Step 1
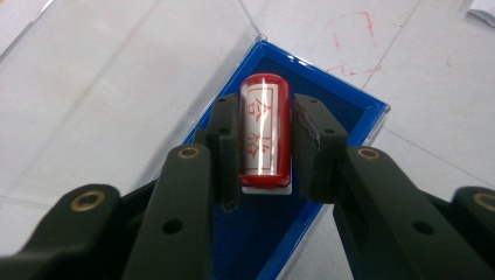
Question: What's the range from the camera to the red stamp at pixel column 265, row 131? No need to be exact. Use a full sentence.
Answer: From the viewpoint of this photo, the red stamp at pixel column 265, row 131 is 103 millimetres away.

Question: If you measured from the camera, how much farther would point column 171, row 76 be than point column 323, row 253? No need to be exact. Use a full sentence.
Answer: Subtracting the depth of point column 323, row 253 from that of point column 171, row 76 gives 41 millimetres.

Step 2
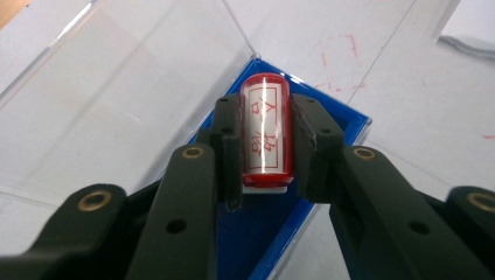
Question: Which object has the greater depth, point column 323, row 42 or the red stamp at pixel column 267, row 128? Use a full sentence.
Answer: Seen from the camera, of point column 323, row 42 and the red stamp at pixel column 267, row 128 the further one is point column 323, row 42.

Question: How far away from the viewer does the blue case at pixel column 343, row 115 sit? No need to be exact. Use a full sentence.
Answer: The blue case at pixel column 343, row 115 lies at roughly 151 millimetres from the camera.

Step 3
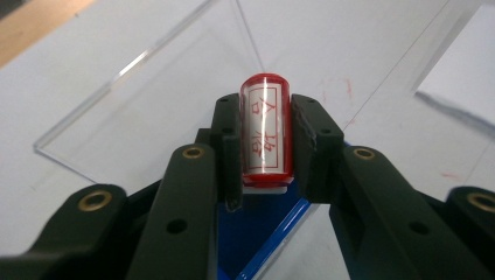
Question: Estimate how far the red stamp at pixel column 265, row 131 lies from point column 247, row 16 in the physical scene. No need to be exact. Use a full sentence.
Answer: The estimated distance from the red stamp at pixel column 265, row 131 to point column 247, row 16 is 198 millimetres.

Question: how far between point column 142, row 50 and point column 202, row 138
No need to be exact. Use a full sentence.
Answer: A straight line from point column 142, row 50 to point column 202, row 138 would be 199 millimetres long.

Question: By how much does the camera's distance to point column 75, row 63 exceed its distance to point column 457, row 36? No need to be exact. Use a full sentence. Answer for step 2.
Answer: The front-to-back separation from point column 457, row 36 back to point column 75, row 63 is 46 millimetres.

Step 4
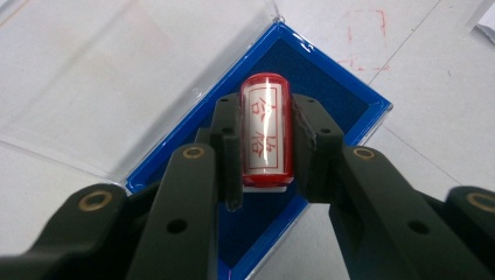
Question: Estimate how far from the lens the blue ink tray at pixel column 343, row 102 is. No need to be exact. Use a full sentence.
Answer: The scene depth at the blue ink tray at pixel column 343, row 102 is 144 millimetres.

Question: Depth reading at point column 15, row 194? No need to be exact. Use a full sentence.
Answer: Point column 15, row 194 sits 158 millimetres from the camera.

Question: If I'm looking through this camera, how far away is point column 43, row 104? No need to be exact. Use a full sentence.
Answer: Measured from the camera, point column 43, row 104 is 169 millimetres away.

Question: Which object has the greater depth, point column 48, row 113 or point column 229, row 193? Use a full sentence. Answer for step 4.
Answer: Of the two, point column 48, row 113 and point column 229, row 193, the farther is point column 48, row 113.

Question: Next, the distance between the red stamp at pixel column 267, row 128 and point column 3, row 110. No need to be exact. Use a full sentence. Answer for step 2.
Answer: Taking depth into account, the red stamp at pixel column 267, row 128 and point column 3, row 110 are 232 millimetres apart.

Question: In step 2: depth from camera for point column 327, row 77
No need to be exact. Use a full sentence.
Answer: Point column 327, row 77 lies at roughly 176 millimetres from the camera.

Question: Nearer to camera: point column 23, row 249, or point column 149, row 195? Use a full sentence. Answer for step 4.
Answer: Between point column 23, row 249 and point column 149, row 195, the one more in the foreground is point column 149, row 195.

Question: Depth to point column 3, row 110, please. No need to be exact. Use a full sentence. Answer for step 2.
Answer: The distance between the lens and point column 3, row 110 is 205 millimetres.

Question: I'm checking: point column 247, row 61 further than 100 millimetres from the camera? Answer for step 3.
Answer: yes

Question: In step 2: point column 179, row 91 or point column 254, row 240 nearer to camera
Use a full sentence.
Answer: For point column 179, row 91 versus point column 254, row 240, closer to the camera is point column 254, row 240.

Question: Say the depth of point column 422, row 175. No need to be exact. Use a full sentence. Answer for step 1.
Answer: Seen from the camera, point column 422, row 175 lies at a depth of 138 millimetres.

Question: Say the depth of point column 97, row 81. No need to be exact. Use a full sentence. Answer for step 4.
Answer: Point column 97, row 81 has a depth from the camera of 170 millimetres.

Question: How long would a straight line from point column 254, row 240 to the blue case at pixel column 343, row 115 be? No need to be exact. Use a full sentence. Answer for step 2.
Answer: Going straight from point column 254, row 240 to the blue case at pixel column 343, row 115 covers 89 millimetres.

